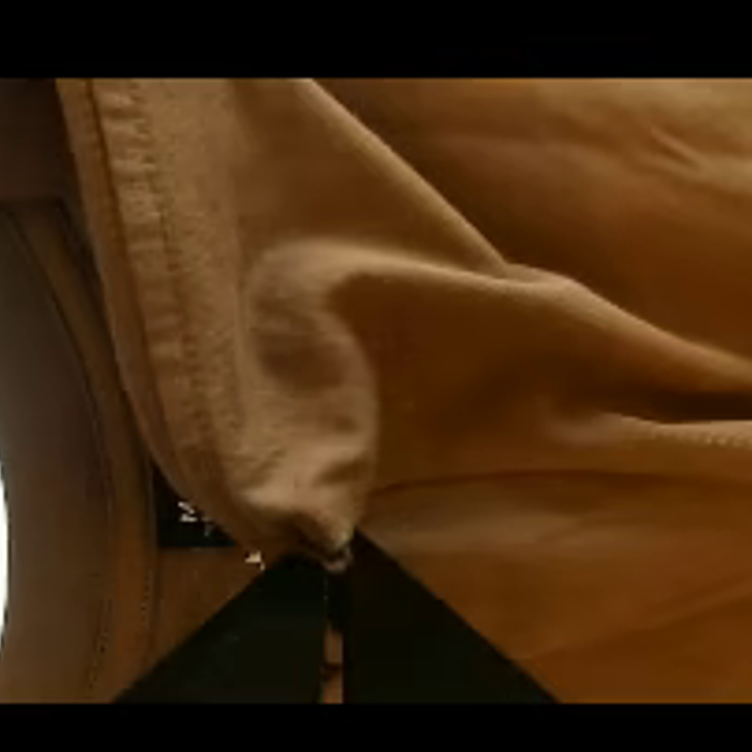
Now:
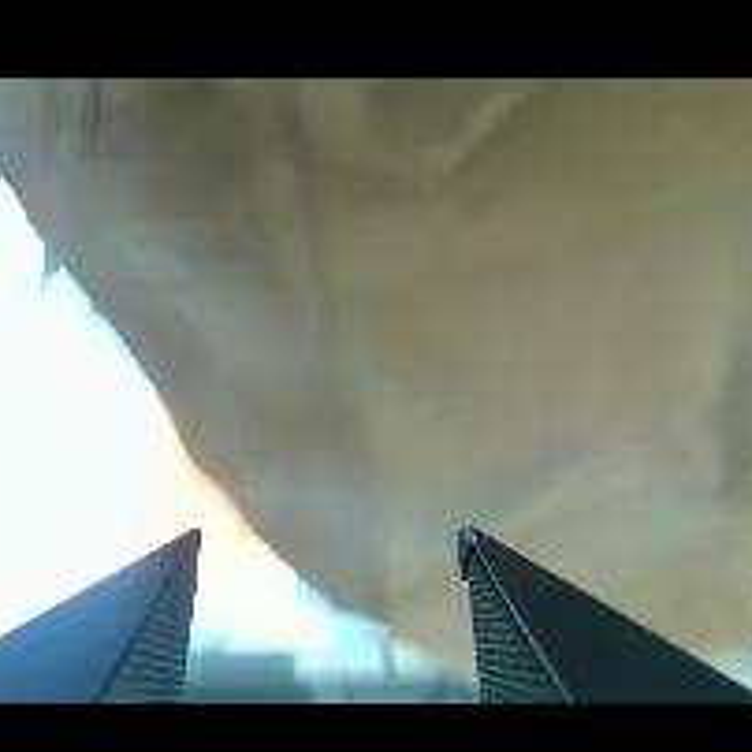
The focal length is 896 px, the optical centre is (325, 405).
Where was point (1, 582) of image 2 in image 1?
out of view
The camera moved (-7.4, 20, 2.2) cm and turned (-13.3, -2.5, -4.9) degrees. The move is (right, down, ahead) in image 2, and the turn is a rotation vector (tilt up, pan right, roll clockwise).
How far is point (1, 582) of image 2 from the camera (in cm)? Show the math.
In image 1: out of view, so can't triangulate
Depth by eye ≈ 28.7 cm
